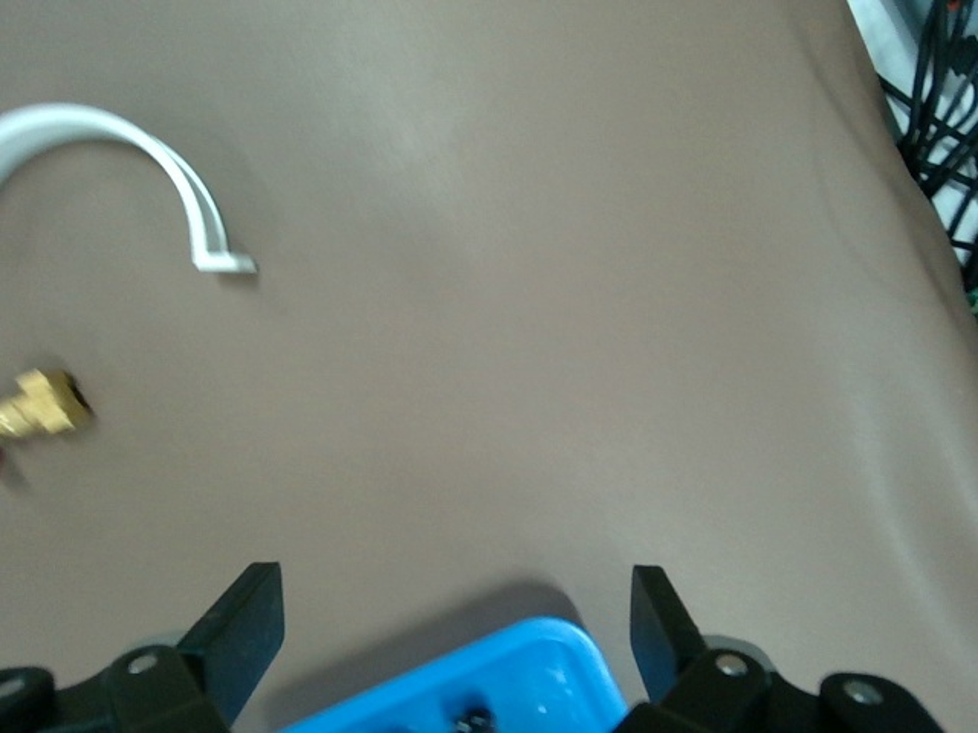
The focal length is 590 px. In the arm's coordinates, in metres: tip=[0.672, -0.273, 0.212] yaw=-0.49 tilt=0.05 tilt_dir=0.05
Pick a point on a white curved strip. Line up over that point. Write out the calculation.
White curved strip: pixel (35, 129)
Where the gripper would land: (464, 449)
Gap right in the image ≈ -0.247 m
Gap up in the image ≈ 0.199 m
Image right, in the arm's axes = (cos(yaw), sin(yaw)) = (cos(-0.49), sin(-0.49)) = (0.882, -0.471)
Image up, in the arm's axes = (-sin(yaw), cos(yaw)) = (0.471, 0.882)
Move = gap right * image right + gap up * image up = -0.247 * (0.882, -0.471) + 0.199 * (0.471, 0.882) = (-0.124, 0.292) m
Target = tip + move = (0.672, -0.273) + (-0.124, 0.292) = (0.548, 0.019) m
Distance to move = sqrt((-0.124)^2 + 0.292^2) = 0.317 m
Lined up before the move (within 0.02 m)? 0.317 >= 0.02, so no
